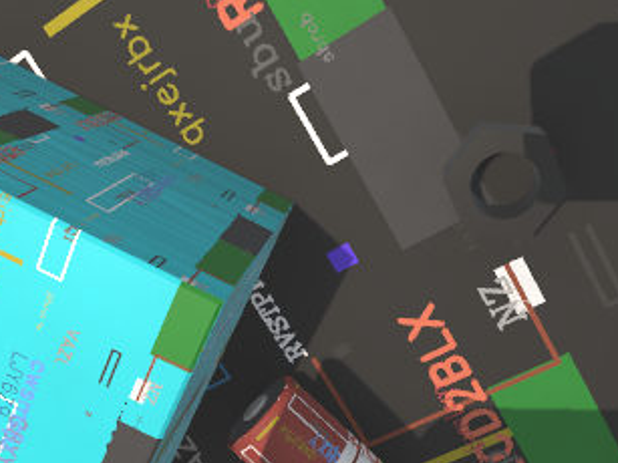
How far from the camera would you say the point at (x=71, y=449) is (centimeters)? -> Its depth is about 15.2 cm.
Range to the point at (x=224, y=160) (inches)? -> It's 8.3 in away.
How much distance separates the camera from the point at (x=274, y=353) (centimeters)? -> Maybe 22.5 cm.
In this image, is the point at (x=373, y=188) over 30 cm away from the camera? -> no
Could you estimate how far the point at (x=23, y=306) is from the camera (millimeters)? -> I'd estimate 145 mm.
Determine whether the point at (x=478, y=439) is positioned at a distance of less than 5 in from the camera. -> no
